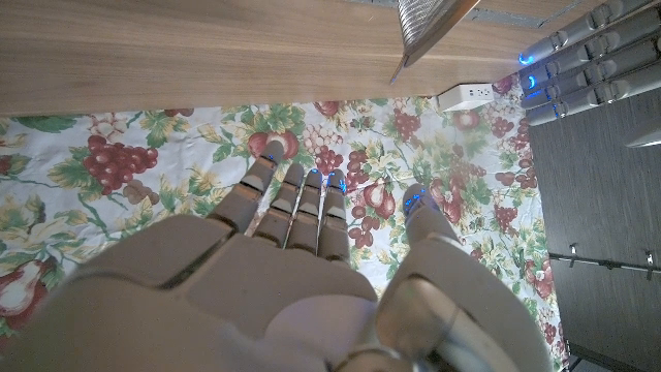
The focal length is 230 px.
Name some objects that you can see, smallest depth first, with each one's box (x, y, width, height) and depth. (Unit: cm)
1. metal grater: [390, 0, 89, 84]; 16.8 cm
2. floral fruit tablecloth: [0, 76, 567, 293]; 33.9 cm
3. white power outlet box: [437, 84, 57, 28]; 61.8 cm

